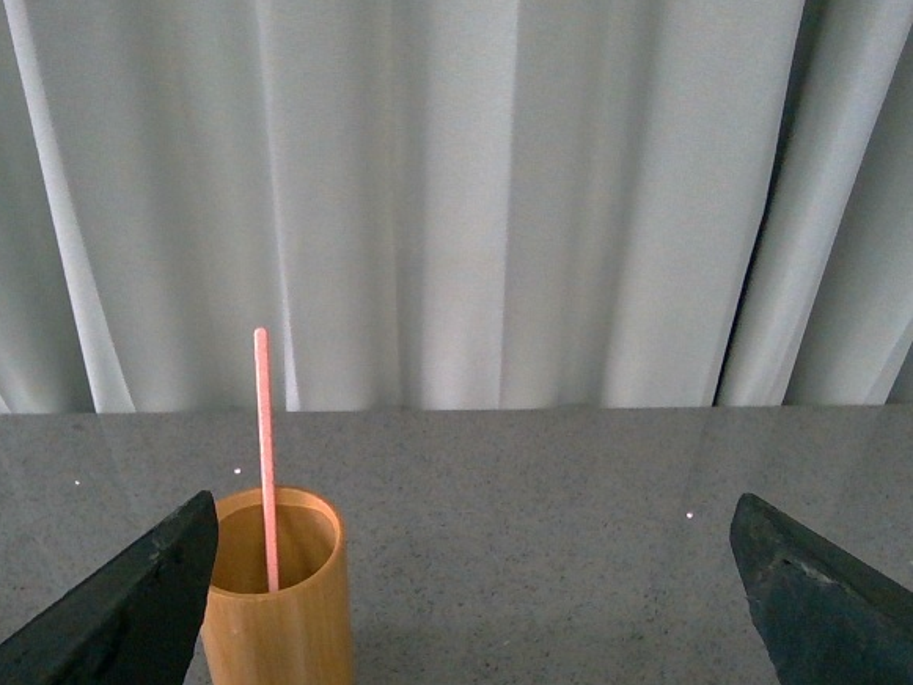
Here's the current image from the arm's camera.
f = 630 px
Operator: Find the gripper-frame vertical offset from the pointing axis to the cup at pixel (278, 651).
(a) 7.8 in up
(b) 7.8 in down
Robot: (b)
Operator: Lateral offset direction of the cup at pixel (278, 651) relative to the TCP: left or right?
(a) left
(b) right
Robot: (a)
Operator: In gripper-forward terms, how far away is the cup at pixel (278, 651) from the tips?
(a) 4.6 in
(b) 2.3 in
Robot: (a)
